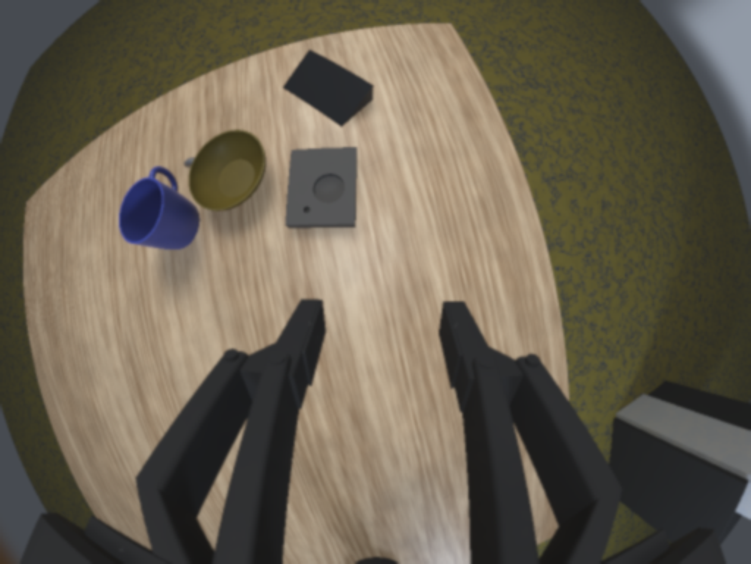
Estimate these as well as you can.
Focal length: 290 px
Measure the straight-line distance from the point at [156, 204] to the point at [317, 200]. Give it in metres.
Around 0.24 m

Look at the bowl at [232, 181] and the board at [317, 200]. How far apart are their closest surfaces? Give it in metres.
Around 0.03 m

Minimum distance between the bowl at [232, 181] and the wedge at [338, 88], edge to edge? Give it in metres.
Around 0.10 m

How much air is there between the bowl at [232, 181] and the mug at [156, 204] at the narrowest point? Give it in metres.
Around 0.01 m

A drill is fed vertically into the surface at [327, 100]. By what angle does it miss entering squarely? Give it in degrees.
Around 27°

